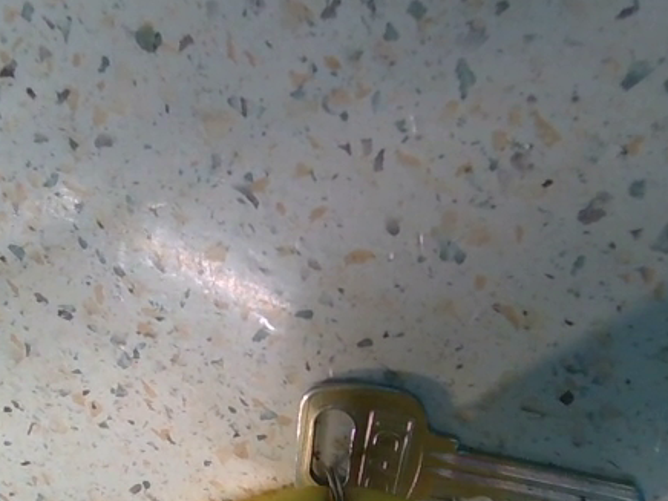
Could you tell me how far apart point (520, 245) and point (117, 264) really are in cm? 6.0
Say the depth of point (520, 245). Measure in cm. 8.0
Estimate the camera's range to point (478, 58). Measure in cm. 7.4
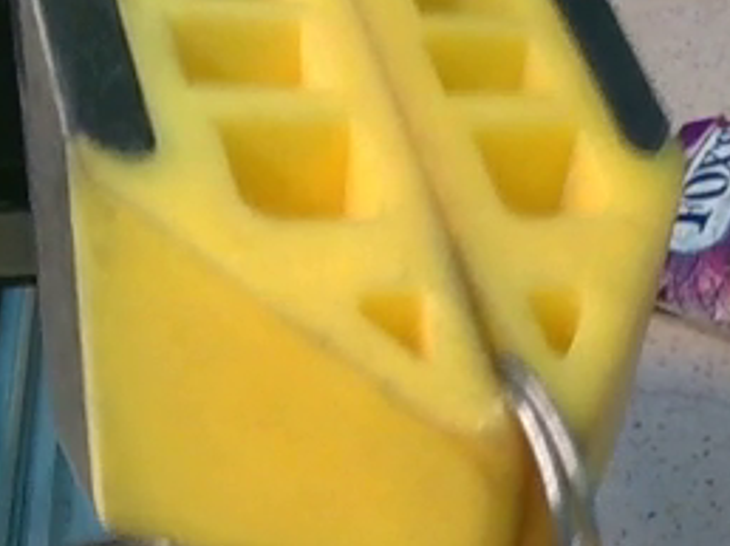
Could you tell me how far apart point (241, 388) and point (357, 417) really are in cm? 0.9
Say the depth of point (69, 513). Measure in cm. 39.8
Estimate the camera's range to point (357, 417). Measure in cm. 7.5
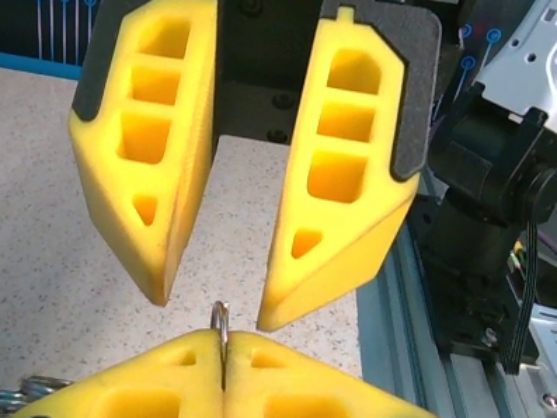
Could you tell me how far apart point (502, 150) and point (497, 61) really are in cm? 6.5
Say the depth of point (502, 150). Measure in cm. 38.6
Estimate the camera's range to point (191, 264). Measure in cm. 42.9
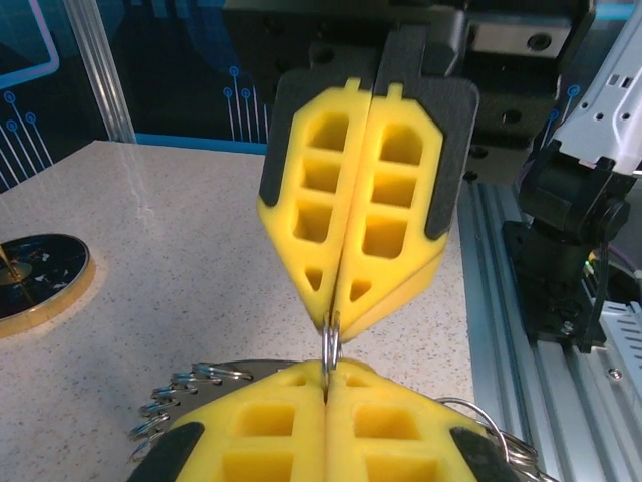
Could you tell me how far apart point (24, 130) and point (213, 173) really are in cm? 31.7
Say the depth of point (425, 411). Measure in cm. 6.8
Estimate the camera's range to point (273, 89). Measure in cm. 13.6
